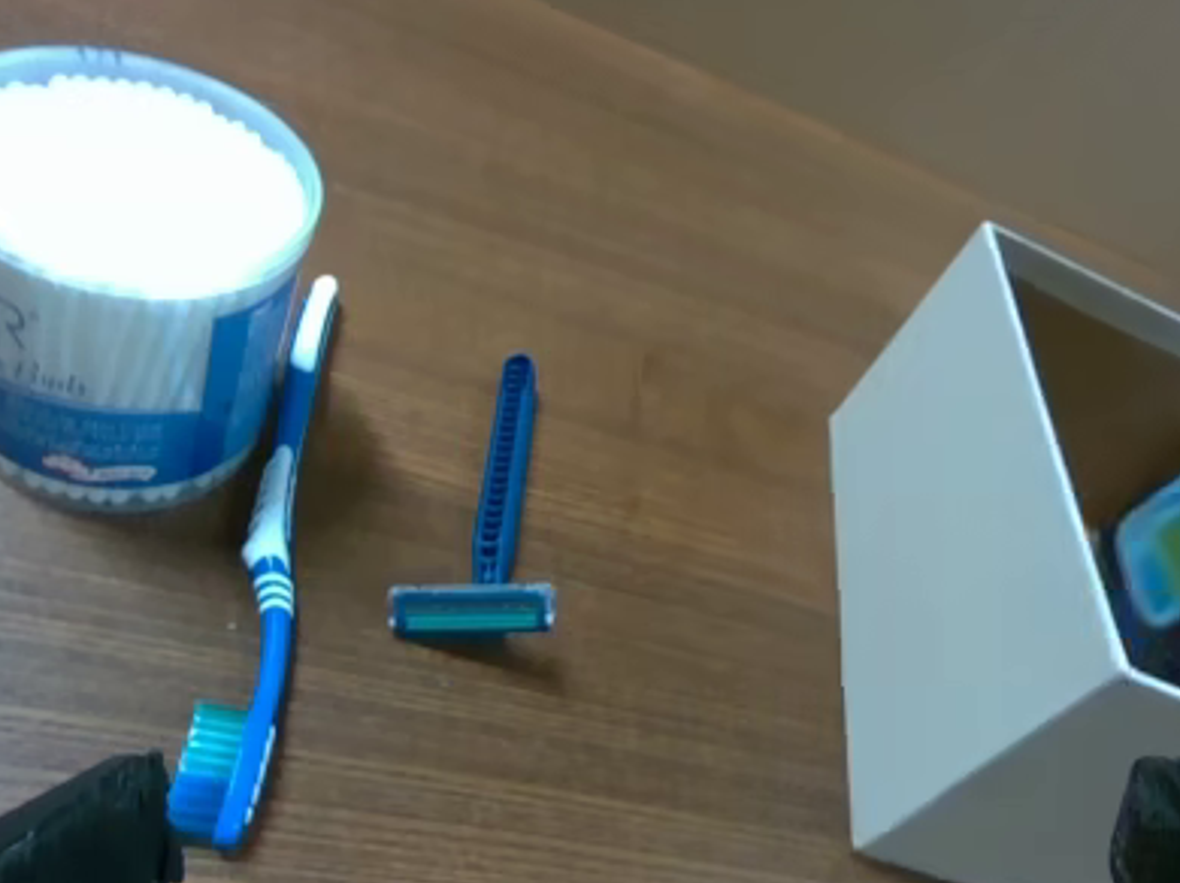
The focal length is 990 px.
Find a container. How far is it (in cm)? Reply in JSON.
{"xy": [107, 379], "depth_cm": 21.3}
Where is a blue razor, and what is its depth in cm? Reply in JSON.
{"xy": [488, 609], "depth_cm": 25.7}
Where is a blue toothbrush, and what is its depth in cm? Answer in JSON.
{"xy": [228, 748], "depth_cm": 21.6}
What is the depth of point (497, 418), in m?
0.319
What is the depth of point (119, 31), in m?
0.377
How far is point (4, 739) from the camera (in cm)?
20.4
